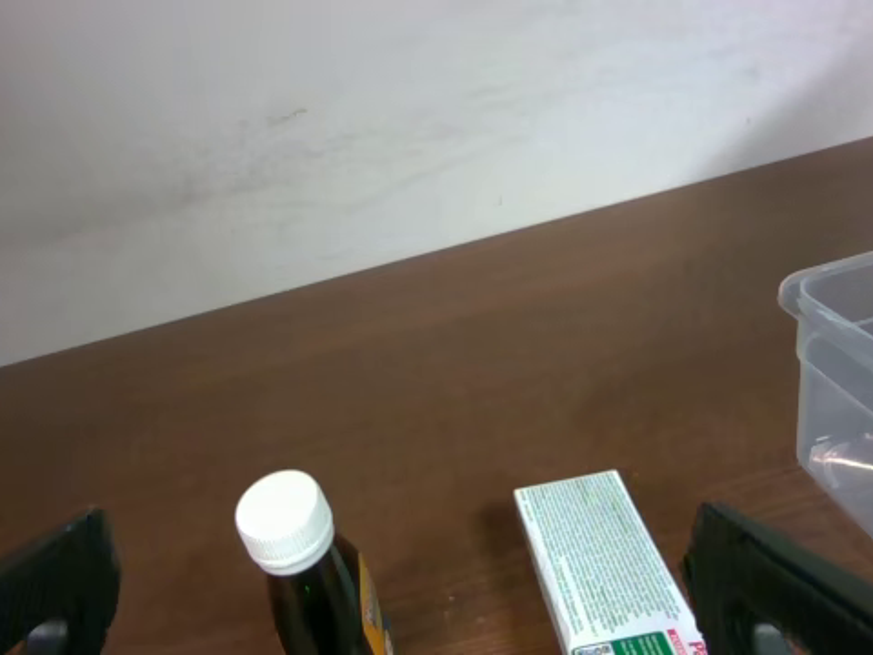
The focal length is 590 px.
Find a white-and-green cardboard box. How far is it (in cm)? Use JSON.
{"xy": [617, 606], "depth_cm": 22.9}
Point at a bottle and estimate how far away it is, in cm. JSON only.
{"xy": [326, 610], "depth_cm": 18.6}
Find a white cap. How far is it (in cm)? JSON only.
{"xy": [282, 510], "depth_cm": 17.3}
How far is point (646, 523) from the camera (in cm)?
29.0
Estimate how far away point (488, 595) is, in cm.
27.7
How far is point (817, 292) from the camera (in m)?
0.258
